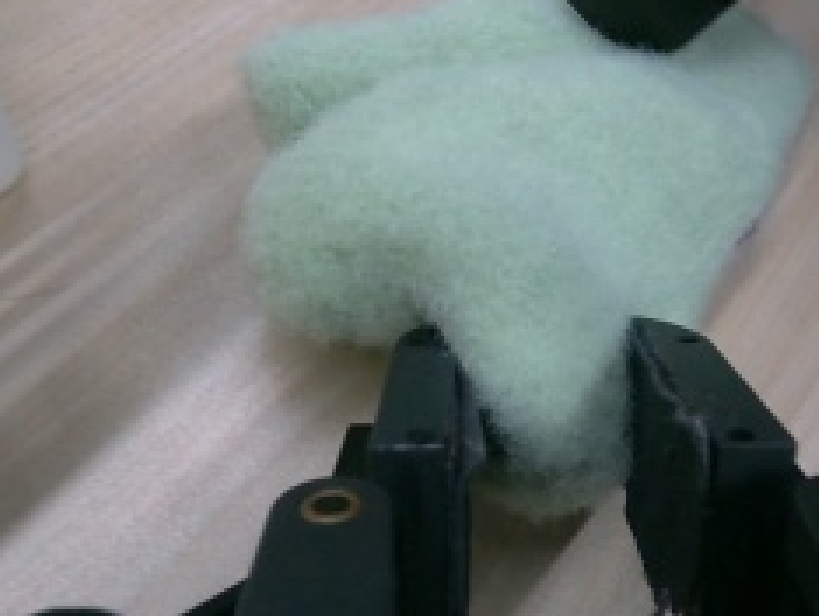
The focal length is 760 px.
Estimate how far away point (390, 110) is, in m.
0.095
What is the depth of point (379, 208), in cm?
8.7
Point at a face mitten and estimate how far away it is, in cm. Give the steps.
Position in the image: (519, 180)
Edges: (248, 62), (704, 299)
Span in pixels = √((704 − 248)² + (299 − 62)²) = 514 px
Physical span ≈ 7.7 cm
Distance from the camera = focal length × physical span / span in pixels = 760 × 7.7 / 514 = 11.4 cm
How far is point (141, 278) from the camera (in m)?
0.118
